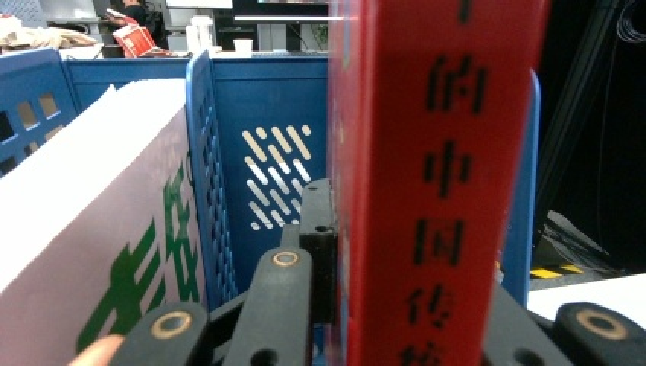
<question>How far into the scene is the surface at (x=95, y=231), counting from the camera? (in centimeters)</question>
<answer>around 6.3 cm</answer>
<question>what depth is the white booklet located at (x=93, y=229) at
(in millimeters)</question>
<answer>around 62 mm</answer>
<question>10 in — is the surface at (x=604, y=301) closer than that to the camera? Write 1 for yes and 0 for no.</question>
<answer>0</answer>
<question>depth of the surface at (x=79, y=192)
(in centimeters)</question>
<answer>around 6.5 cm</answer>
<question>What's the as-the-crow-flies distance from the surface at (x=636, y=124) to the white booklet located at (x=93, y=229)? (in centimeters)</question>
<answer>around 147.1 cm</answer>
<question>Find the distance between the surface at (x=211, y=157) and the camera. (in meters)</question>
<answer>around 0.182 m</answer>
